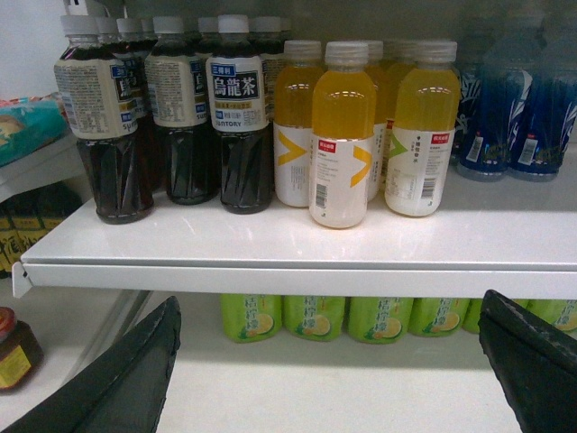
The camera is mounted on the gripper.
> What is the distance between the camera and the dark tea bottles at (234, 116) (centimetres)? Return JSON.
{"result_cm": 37.2}
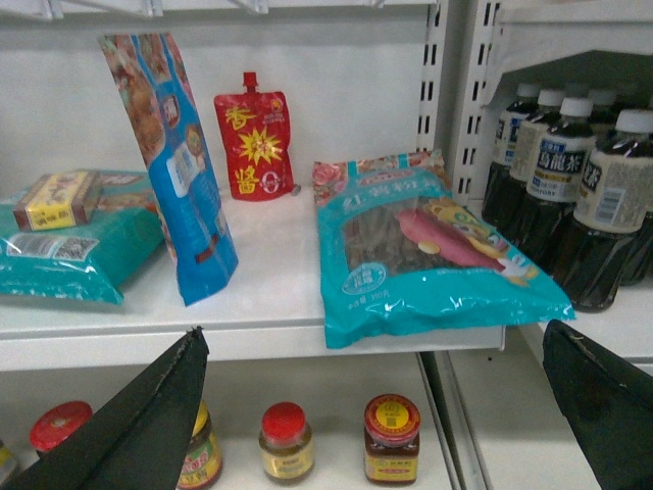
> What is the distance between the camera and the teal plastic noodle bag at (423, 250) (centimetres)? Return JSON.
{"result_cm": 38.2}
